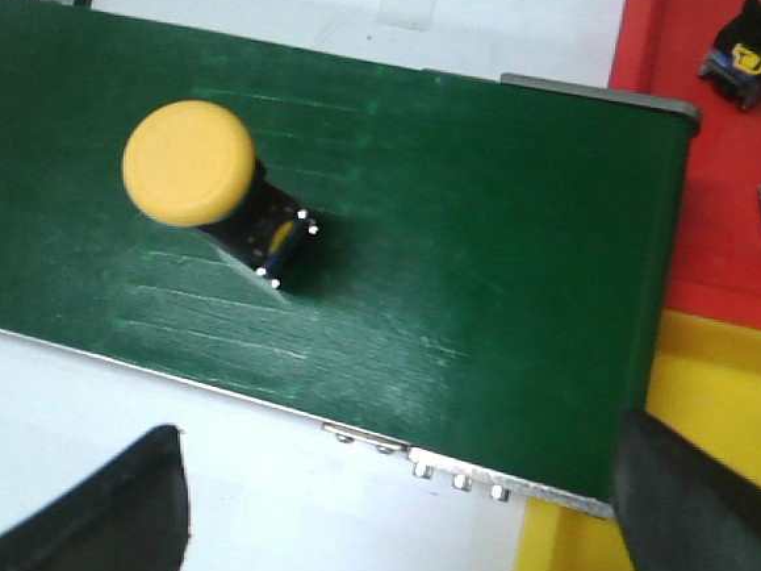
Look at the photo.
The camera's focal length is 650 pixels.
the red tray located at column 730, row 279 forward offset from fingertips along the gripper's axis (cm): 18.7
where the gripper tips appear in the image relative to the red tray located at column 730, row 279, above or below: below
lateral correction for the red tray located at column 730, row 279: right
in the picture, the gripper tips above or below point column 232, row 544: above
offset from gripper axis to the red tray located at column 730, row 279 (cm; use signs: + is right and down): [15.0, 2.9]
